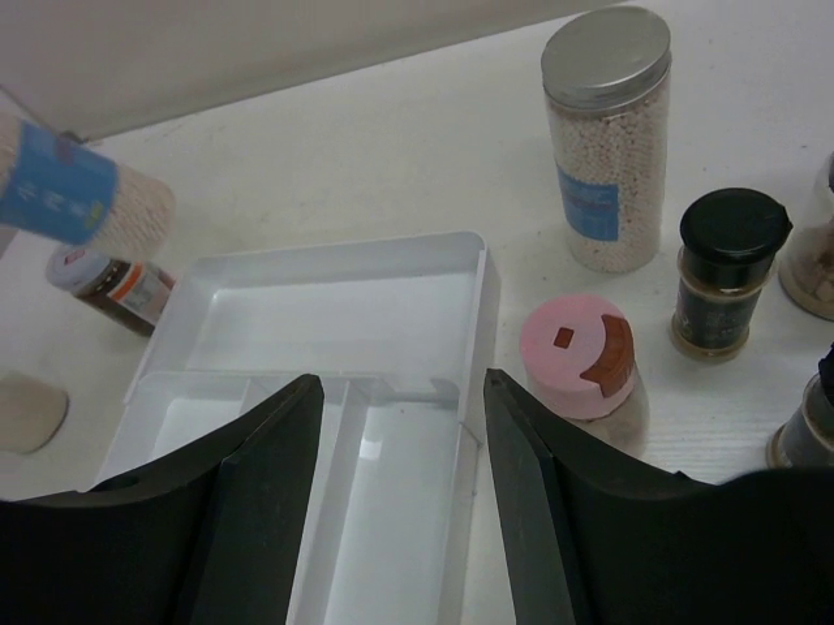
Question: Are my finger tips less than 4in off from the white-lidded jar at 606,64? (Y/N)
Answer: N

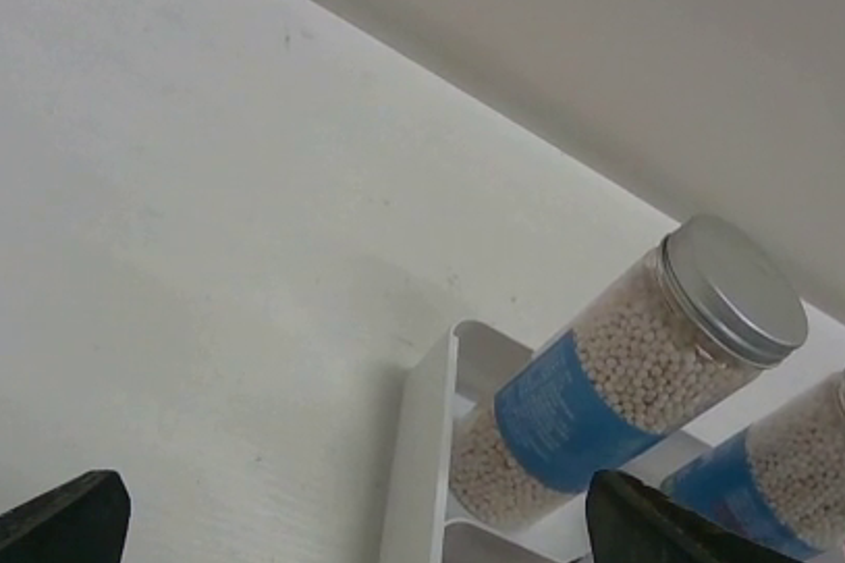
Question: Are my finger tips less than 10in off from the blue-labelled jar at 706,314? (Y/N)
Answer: Y

